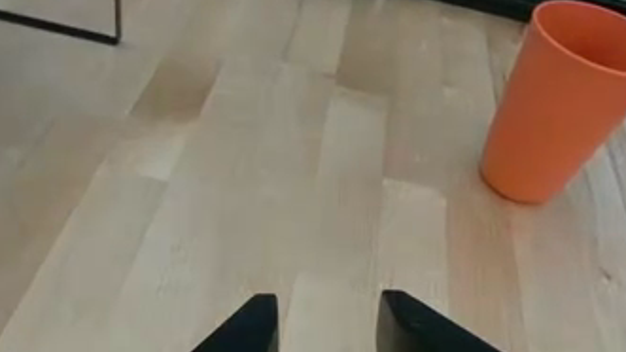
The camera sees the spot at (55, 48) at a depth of 19.0 inches.
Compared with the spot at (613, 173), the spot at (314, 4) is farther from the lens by 4.2 inches.
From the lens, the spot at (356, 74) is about 21.4 inches away.
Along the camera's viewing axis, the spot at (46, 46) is 19.0 inches out.
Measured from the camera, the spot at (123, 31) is 20.5 inches away.
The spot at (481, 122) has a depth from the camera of 20.9 inches.
